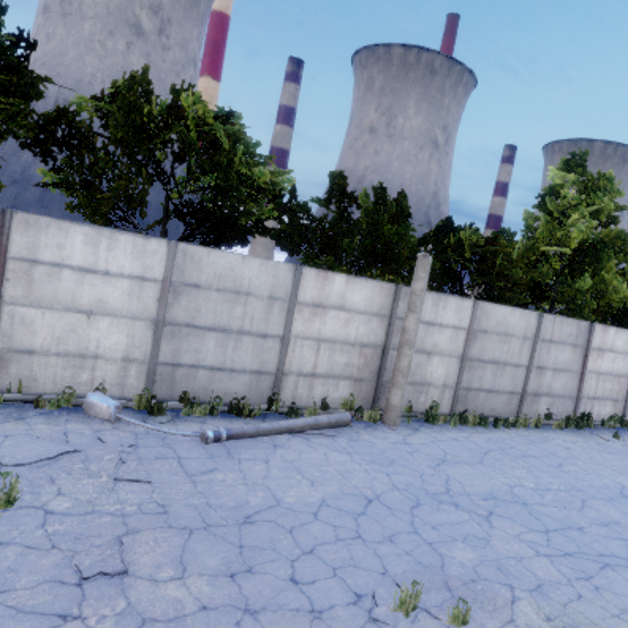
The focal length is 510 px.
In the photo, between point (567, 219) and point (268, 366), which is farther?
point (567, 219)

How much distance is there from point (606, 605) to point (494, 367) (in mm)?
9692

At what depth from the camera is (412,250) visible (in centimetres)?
1830

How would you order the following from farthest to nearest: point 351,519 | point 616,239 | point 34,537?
1. point 616,239
2. point 351,519
3. point 34,537

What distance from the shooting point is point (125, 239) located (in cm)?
1138

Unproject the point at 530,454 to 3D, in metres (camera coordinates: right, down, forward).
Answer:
(5.85, 3.80, 12.97)

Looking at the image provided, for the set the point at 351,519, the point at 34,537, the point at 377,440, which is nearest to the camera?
the point at 34,537

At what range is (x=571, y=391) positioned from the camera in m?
17.6

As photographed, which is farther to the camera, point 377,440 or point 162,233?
point 162,233

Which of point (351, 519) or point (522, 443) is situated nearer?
point (351, 519)

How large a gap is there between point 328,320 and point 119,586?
28.0 ft

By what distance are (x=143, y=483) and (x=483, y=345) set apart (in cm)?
1100

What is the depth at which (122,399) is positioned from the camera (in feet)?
39.2

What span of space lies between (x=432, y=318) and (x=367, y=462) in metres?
5.61

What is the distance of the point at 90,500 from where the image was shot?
24.7ft

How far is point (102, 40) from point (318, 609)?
78.8 m

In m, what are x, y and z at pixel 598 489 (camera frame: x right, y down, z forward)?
(6.71, 4.15, 11.17)

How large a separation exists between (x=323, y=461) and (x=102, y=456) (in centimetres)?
401

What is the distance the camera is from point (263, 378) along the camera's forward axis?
1308 centimetres

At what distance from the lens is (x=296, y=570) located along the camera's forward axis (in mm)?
6544

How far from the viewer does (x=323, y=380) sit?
13.7 meters

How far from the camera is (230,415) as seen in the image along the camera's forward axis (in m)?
12.2

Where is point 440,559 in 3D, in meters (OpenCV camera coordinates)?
(1.89, 3.62, 7.26)
